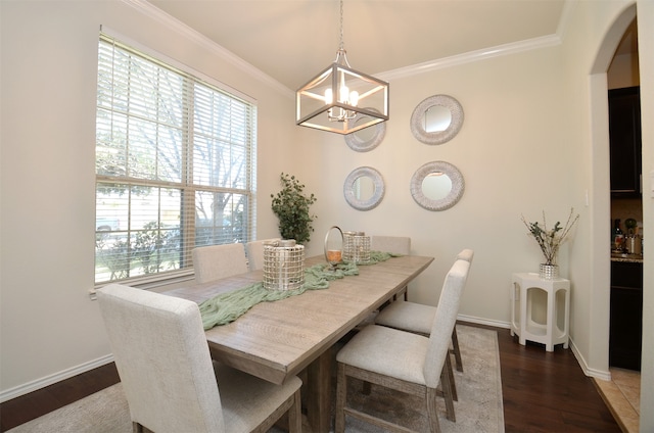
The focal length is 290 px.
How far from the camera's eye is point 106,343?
225cm

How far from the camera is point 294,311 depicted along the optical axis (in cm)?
122

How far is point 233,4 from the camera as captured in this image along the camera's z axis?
2.42 m

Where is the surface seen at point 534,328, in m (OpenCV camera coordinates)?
(1.94, 1.05, 2.74)

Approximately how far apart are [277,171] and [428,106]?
2022mm

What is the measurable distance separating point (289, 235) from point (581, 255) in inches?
116

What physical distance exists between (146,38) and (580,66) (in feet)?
11.4

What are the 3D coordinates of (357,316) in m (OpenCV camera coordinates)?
(0.12, 0.40, 1.18)

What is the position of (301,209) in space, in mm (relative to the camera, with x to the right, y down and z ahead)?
(-334, -89, 3908)

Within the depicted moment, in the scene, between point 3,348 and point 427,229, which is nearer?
point 3,348

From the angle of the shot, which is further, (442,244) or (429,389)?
(442,244)

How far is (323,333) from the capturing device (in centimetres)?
100

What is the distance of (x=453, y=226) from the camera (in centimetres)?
324

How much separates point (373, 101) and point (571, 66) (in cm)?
195

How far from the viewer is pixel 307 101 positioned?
4.30m

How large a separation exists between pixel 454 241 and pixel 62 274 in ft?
11.3

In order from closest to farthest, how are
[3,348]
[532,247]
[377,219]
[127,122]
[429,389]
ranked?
[429,389], [3,348], [127,122], [532,247], [377,219]

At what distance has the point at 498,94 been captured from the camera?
10.0 ft

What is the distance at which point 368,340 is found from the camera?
1558 millimetres

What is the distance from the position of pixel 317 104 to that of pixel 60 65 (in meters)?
2.93

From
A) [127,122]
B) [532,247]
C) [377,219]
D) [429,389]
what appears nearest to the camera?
[429,389]

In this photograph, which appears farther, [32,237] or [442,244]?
[442,244]

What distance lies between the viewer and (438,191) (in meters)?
3.31
